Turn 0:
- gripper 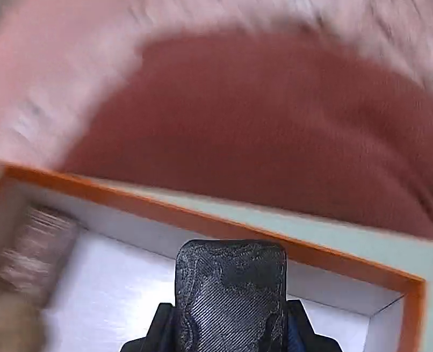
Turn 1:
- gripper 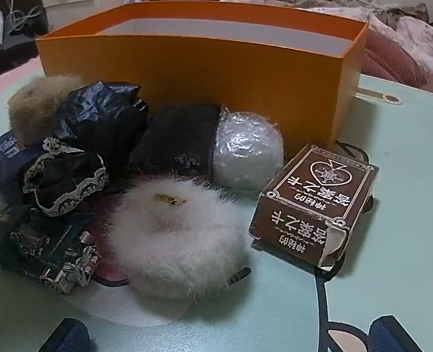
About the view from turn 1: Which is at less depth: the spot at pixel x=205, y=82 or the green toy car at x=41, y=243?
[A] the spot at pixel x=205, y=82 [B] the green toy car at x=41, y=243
B
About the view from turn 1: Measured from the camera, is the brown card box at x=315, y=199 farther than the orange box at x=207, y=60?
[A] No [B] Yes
A
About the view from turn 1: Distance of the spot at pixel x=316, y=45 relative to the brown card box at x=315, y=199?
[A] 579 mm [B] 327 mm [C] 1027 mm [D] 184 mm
D
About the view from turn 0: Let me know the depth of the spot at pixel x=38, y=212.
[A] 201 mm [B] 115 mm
A
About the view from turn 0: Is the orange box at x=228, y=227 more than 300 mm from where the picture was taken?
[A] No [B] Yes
A
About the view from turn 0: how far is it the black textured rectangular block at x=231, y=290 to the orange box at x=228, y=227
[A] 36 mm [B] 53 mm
B
